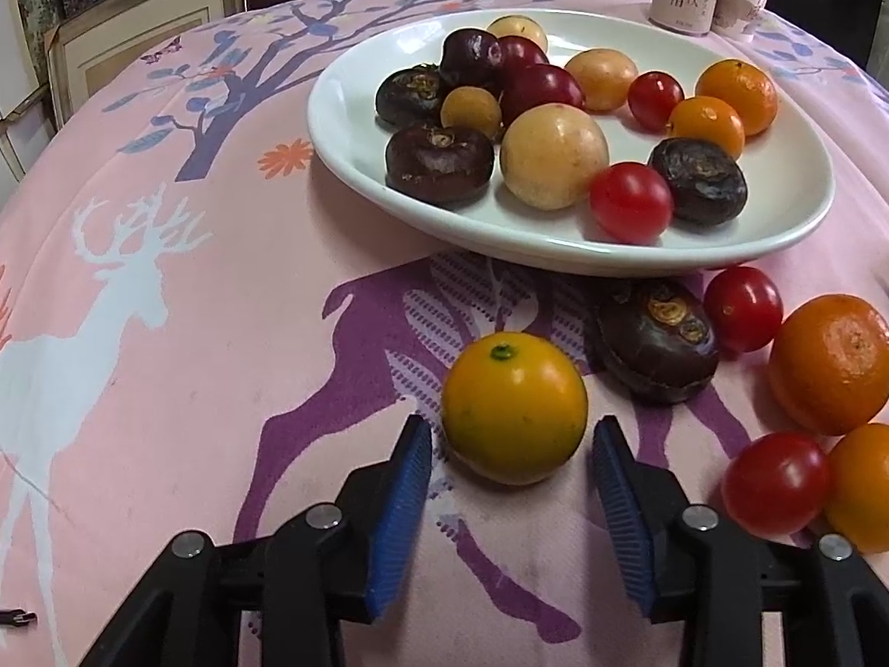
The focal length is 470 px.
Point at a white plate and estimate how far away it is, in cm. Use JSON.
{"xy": [789, 172], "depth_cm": 19.3}
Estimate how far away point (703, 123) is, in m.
0.181
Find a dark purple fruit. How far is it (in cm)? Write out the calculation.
Pixel: (435, 165)
Edge pixels: (386, 162), (493, 168)
Size in pixels = √((493 - 386)² + (168 - 162)²) = 107 px
Real size ≈ 4.0 cm
Depth = focal length · real size / size in pixels = 470 · 4.0 / 107 = 17.6 cm
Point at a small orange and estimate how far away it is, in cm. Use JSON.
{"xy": [881, 487], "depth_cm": 9.0}
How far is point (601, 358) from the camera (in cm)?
14.7
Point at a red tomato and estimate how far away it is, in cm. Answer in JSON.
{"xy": [776, 487], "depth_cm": 9.7}
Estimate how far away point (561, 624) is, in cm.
9.7
